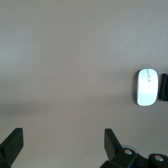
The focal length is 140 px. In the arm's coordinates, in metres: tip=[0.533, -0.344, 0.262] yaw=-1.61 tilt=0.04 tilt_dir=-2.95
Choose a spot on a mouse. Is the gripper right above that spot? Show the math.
Mouse: at (146, 86)
Going straight down, the gripper lands at: (68, 93)
Gap right in the image ~ 0.226 m
Gap up in the image ~ 0.019 m
Image right, in the arm's axes = (cos(yaw), sin(yaw)) = (cos(-1.61), sin(-1.61)) = (-0.039, -0.999)
Image up, in the arm's axes = (-sin(yaw), cos(yaw)) = (0.999, -0.039)
Move = gap right * image right + gap up * image up = 0.226 * (-0.039, -0.999) + 0.019 * (0.999, -0.039) = (0.010, -0.227) m
New position = tip + move = (0.533, -0.344) + (0.010, -0.227) = (0.543, -0.571) m
Distance to move = sqrt(0.010**2 + (-0.227)**2) = 0.227 m
Lined up (within 0.02 m)? 0.227 >= 0.02, so no
